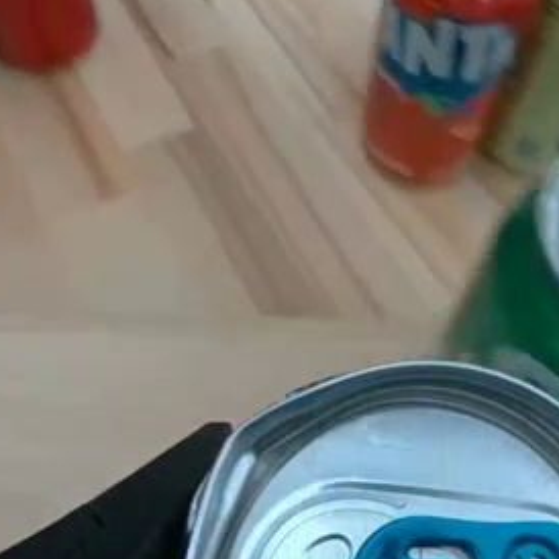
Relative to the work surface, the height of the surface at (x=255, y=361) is forty-five millimetres.
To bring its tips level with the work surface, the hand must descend one hundred seventy-one millimetres.
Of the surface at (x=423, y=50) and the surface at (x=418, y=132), the surface at (x=418, y=132) is lower.
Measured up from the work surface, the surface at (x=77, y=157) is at zero millimetres.
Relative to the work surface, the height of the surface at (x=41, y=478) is forty-five millimetres.
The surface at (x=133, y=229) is zero millimetres above the work surface.
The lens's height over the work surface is two hundred seventy-six millimetres.
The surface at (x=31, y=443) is forty-five millimetres above the work surface.
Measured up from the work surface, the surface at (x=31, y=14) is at thirty-nine millimetres.
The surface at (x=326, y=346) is forty-six millimetres above the work surface.
